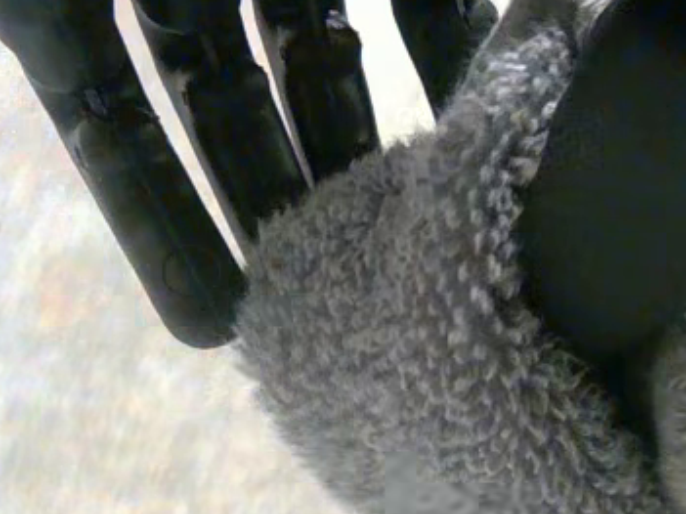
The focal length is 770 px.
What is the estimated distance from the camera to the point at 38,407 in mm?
680

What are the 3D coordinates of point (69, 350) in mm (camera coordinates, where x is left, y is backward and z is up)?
(237, -690, -83)

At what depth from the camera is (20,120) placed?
0.716 m

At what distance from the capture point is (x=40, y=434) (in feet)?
2.218

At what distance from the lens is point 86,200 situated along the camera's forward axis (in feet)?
2.331

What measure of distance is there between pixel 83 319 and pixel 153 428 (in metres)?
0.114

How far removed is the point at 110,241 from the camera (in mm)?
706

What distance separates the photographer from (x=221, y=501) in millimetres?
680

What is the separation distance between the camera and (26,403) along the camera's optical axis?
67.9cm

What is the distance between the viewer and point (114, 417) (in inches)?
26.93

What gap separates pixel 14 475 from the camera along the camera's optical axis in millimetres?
669

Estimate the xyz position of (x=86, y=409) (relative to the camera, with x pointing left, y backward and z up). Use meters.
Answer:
(0.222, -0.683, -0.134)

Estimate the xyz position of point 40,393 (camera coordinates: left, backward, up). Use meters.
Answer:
(0.261, -0.682, -0.120)
